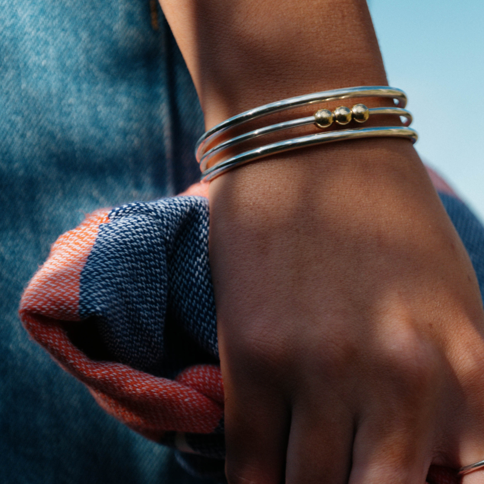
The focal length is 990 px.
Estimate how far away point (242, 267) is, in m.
0.28
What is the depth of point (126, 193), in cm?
33.7
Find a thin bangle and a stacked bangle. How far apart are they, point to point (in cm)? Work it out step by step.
Thin bangle: pixel (307, 143), depth ≈ 28.1 cm
Stacked bangle: pixel (308, 140), depth ≈ 28.1 cm
Difference across the image ≈ 0.1 cm
Depth difference = 28.1 - 28.1 = 0.0 cm
Straight-line distance = √(difference across the image² + depth difference²) = √(0.1² + 0.0²) = 0.1 cm
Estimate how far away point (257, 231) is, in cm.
27.8
